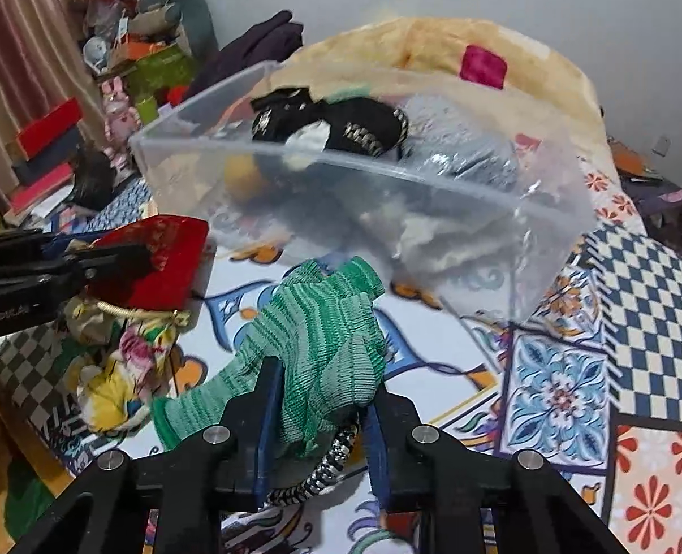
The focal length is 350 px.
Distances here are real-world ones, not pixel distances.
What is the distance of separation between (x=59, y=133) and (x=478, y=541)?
1.36 meters

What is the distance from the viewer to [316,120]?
0.19 meters

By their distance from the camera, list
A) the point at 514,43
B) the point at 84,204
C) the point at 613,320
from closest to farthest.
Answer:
the point at 613,320
the point at 514,43
the point at 84,204

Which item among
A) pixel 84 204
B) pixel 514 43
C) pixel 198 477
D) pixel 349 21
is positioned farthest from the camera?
pixel 349 21

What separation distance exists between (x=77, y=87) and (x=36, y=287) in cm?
192.2

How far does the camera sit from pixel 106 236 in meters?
0.18

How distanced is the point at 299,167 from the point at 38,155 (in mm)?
1206

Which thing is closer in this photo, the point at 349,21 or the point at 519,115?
the point at 519,115

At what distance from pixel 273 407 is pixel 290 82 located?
0.29 meters

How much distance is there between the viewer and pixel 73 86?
1.20m

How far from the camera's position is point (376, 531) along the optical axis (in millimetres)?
109

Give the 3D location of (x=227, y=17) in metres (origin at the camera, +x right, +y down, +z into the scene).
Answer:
(-0.539, -1.315, 1.332)

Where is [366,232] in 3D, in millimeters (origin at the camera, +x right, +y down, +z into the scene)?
(13, -22, 172)

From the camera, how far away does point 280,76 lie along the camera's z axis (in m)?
0.28

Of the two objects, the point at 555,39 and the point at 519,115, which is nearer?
the point at 519,115

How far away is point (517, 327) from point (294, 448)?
130mm

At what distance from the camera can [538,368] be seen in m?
0.15

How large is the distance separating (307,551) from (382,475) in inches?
2.77

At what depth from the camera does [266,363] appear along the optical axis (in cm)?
10.7

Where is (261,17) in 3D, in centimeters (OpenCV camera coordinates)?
(-35.2, -125.0, 130.4)

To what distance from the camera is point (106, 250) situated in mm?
150

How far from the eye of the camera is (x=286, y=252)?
0.21 m

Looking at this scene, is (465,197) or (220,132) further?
(220,132)
